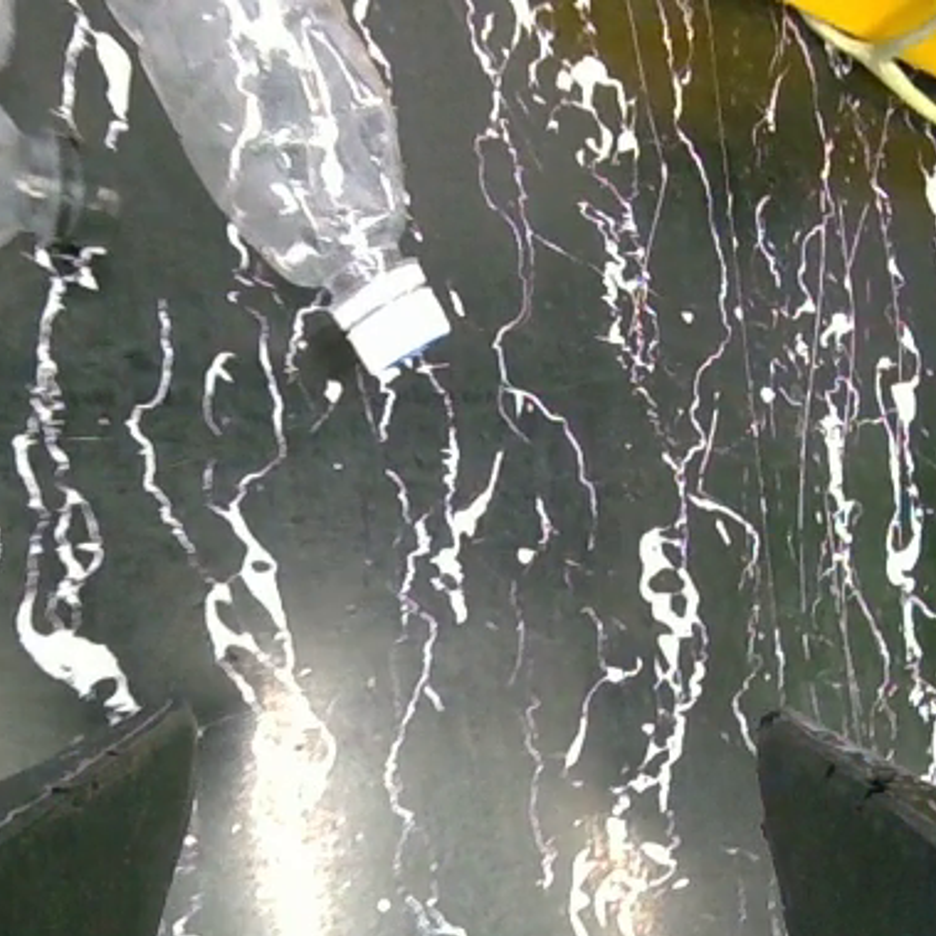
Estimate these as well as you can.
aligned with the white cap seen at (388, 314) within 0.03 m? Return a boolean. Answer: false
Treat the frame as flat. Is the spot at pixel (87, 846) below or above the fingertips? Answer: below
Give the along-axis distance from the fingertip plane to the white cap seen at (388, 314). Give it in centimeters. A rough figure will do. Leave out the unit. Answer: 18
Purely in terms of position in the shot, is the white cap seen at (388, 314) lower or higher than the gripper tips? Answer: higher
